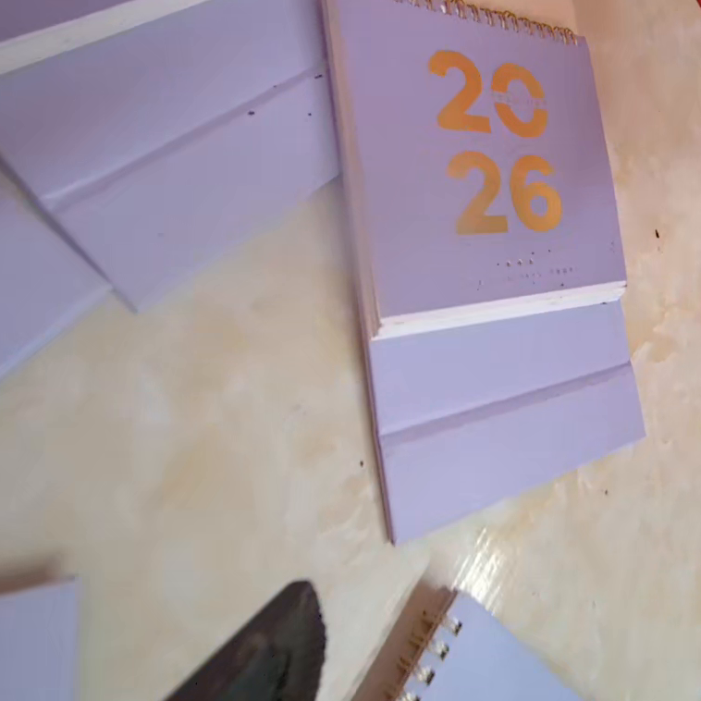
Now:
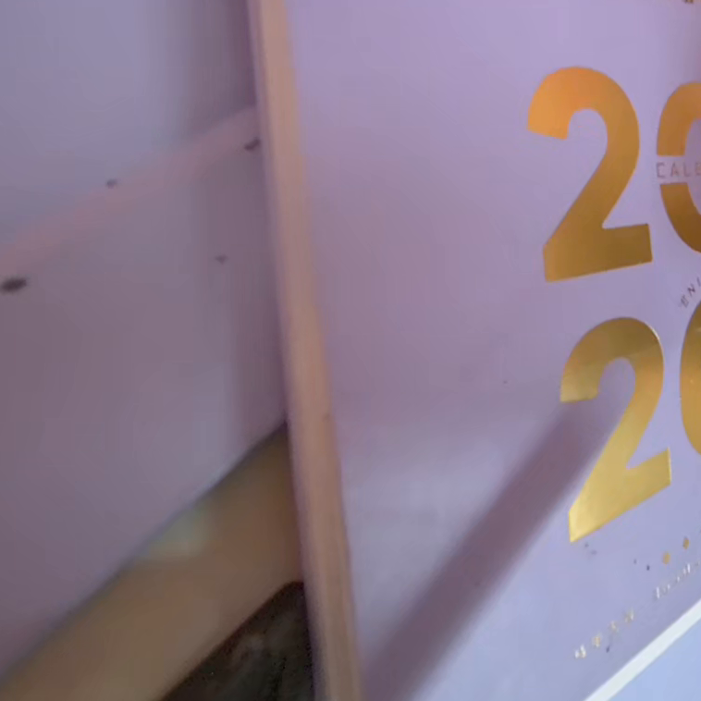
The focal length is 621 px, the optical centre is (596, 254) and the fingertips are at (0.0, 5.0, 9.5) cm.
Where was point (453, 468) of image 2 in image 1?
[399, 190]
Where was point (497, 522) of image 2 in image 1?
[419, 215]
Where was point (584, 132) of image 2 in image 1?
[453, 75]
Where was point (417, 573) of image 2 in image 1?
[392, 220]
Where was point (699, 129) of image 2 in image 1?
[515, 83]
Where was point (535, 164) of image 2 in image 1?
[432, 84]
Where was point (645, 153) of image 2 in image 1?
[485, 88]
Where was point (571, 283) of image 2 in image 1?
[449, 131]
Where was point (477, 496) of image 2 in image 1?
[409, 203]
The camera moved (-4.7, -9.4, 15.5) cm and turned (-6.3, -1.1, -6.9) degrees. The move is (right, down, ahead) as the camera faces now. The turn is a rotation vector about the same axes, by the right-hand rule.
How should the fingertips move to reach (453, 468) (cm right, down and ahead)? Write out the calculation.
Same point in image 1: (399, 190)
Lens distortion: small
Corrected for the turn = (399, 190) rotated by (6.3, 1.1, 6.9) degrees = (422, 98)
Parallax in y = 98 - 468 = -370 px
Pixels from centre = 98 - 254 = -156 px
Depth = (focal length * move down - pixels from centre * move ahead) / parallax = (621 * (-9.4) - (-156) * 15.5) / (-370) = (-5837.4 - (-2418)) / (-370) = -3419.4 / (-370) = 9.2 cm
Right of the camera ~ -2.1 cm
Down from the camera ~ 3.0 cm
From the fingertips = (right, down, depth) - fingertips = (-2.1, 3.0, 9.2) - (0.0, 5.0, 9.5) = (-2.1, -2.0, -0.3) cm
Between the fingers? no
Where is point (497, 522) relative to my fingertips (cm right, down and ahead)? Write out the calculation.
Same point in image 1: (419, 215)
Lens distortion: small
Corrected for the turn = (419, 215) rotated by (6.3, 1.1, 6.9) degrees = (439, 126)
Parallax in y = 126 - 522 = -396 px
Pixels from centre = 126 - 254 = -128 px
Depth = (focal length * move down - pixels from centre * move ahead) / parallax = (621 * (-9.4) - (-128) * 15.5) / (-396) = (-5837.4 - (-1984)) / (-396) = -3853.4 / (-396) = 9.7 cm
Right of the camera ~ -1.6 cm
Down from the camera ~ 3.9 cm
From the fingertips = (right, down, depth) - fingertips = (-1.6, 3.9, 9.7) - (0.0, 5.0, 9.5) = (-1.6, -1.1, 0.2) cm
Between the fingers? maybe
